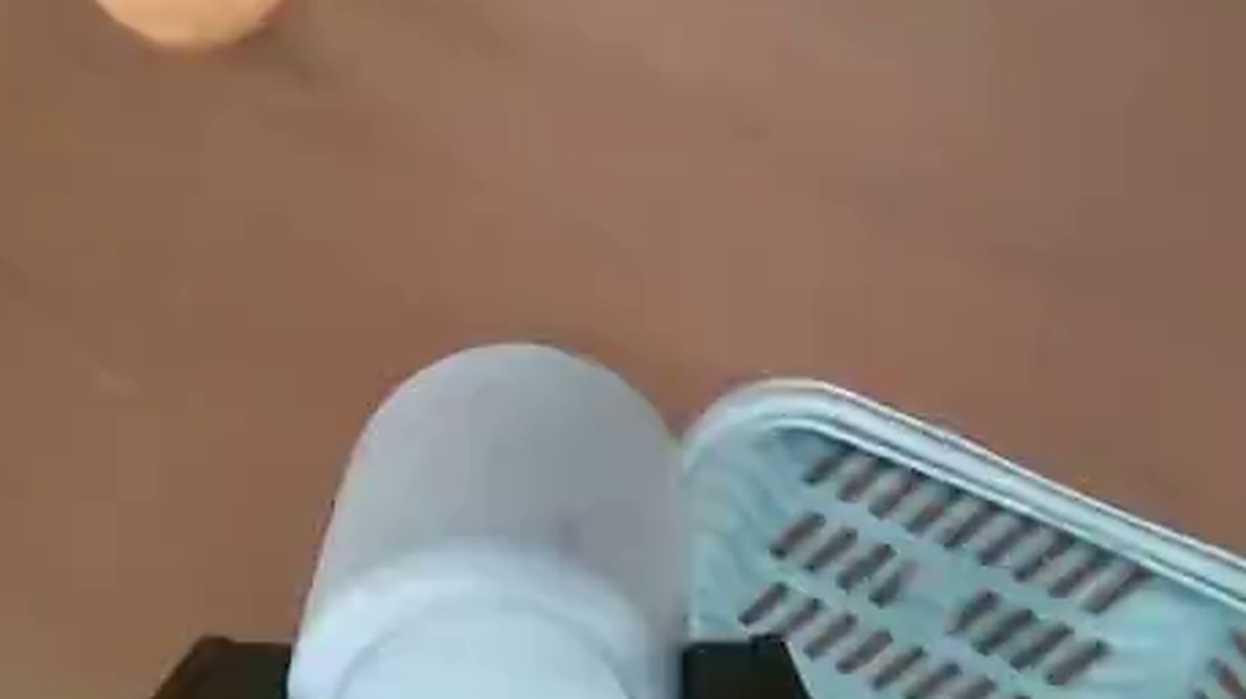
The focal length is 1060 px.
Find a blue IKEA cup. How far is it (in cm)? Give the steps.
Pixel: (488, 616)
Edge pixels: (305, 608), (679, 637)
Size in the image = sqrt((679 - 305)**2 + (637 - 608)**2) = 375 px
Real size ~ 4.6 cm
Depth = focal length * real size / size in the image = 1060 * 4.6 / 375 = 13.0 cm
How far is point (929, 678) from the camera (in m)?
0.528
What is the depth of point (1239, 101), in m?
0.464
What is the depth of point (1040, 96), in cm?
48.4
